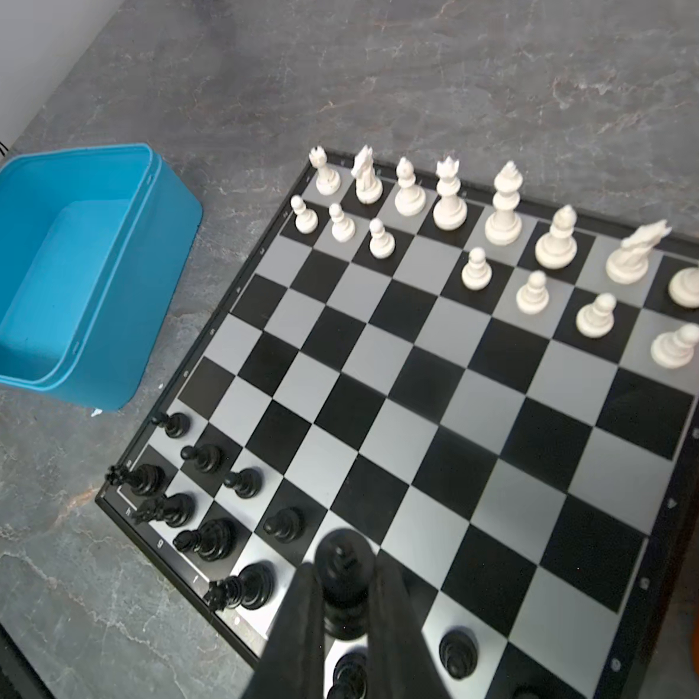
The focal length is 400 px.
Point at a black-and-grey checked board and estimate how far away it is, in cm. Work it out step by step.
Location: (462, 392)
Edges: (181, 370), (696, 511)
Apparent size = √((696 - 181)² + (511 - 370)²) = 534 px
Real size ≈ 28.2 cm
Distance from the camera = focal length · real size / apparent size = 400 · 28.2 / 534 = 21.1 cm
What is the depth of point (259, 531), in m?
0.215
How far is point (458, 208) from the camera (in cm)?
23.9
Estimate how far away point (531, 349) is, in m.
0.207
